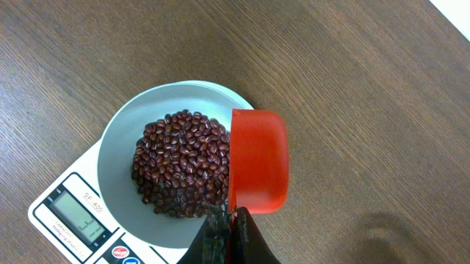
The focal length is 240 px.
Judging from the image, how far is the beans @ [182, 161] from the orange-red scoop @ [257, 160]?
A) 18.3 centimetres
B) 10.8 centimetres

B

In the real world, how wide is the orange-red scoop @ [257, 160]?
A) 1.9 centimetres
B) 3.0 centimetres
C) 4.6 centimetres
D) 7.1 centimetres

B

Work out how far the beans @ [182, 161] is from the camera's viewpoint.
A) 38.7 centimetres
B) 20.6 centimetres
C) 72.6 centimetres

B

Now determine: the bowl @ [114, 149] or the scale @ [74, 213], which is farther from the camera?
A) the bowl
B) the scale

B

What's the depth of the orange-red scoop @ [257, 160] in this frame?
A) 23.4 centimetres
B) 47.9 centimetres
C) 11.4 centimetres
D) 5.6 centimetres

C

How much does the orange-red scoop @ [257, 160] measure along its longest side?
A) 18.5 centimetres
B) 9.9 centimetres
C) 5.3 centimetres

C

